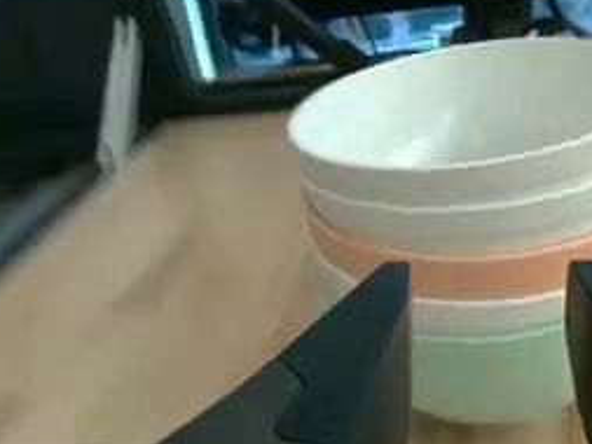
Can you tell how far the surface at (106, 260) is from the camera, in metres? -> 0.564 metres.
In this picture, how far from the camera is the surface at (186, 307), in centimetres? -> Its depth is about 48.0 centimetres.
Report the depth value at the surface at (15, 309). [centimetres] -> Roughly 52.3 centimetres.
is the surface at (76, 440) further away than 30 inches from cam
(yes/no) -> No.
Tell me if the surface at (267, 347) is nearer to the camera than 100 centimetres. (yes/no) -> Yes.
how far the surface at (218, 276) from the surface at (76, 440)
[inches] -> Approximately 5.8 inches.
